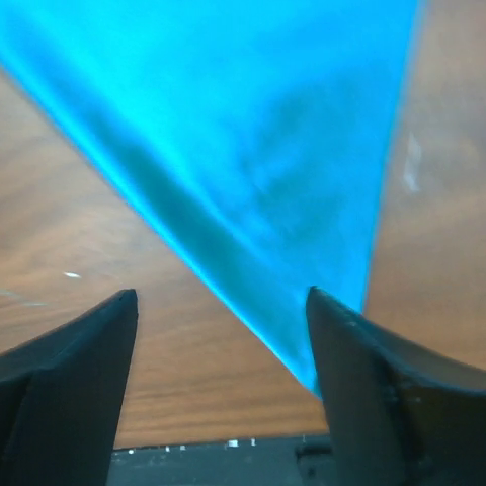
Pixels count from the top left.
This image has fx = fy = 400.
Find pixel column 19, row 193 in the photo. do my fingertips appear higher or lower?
lower
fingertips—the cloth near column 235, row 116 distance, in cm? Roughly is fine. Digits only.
10
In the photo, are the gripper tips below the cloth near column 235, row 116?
yes
